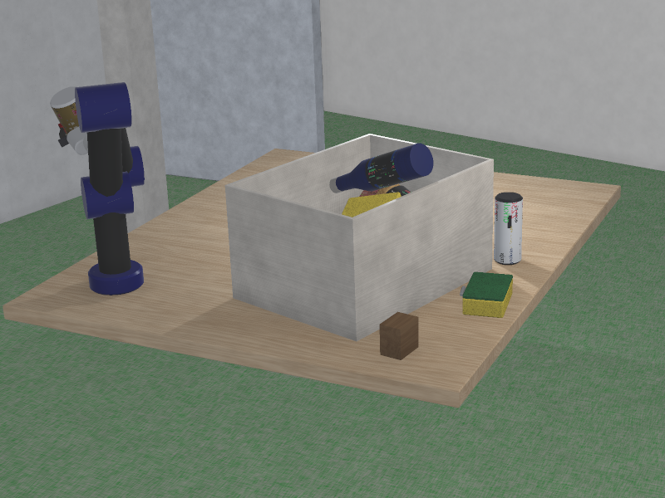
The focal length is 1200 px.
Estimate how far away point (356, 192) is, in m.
2.412
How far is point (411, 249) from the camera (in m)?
2.091
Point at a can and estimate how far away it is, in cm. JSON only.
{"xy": [508, 228], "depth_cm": 228.9}
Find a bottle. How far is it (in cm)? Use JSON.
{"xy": [386, 169], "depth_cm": 216.1}
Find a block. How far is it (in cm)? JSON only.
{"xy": [399, 335], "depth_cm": 194.5}
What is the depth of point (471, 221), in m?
2.216
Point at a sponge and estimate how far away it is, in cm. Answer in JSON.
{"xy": [487, 295], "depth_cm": 209.9}
